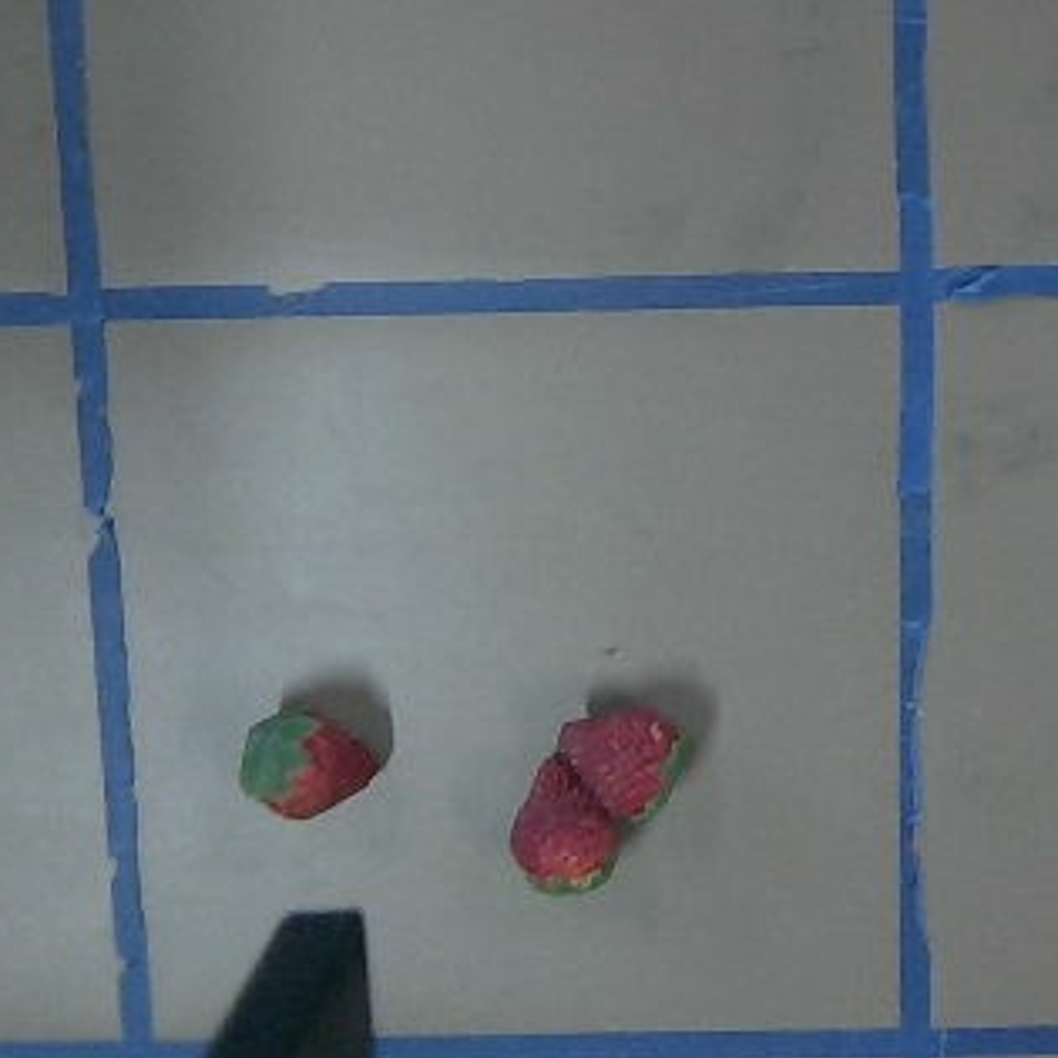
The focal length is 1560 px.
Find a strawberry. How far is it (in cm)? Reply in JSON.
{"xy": [303, 760], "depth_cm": 44.8}
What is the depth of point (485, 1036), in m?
0.491
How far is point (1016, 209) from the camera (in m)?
0.456
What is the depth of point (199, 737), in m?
0.477
